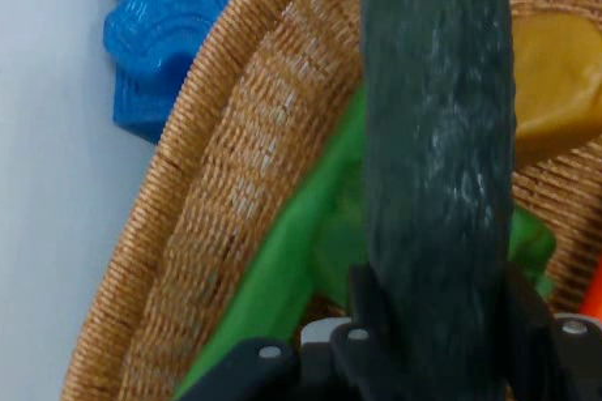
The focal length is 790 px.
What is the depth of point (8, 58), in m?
0.494
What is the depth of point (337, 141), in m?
0.333
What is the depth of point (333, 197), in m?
0.315
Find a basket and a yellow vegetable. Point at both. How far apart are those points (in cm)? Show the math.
Basket: at (276, 75), depth ≈ 34.9 cm
Yellow vegetable: at (575, 79), depth ≈ 28.4 cm
Difference across the image ≈ 11.0 cm
Depth difference = 34.9 − 28.4 = 6.5 cm
Straight-line distance = √(difference across the image² + depth difference²) = √(11.0² + 6.5²) = 12.8 cm
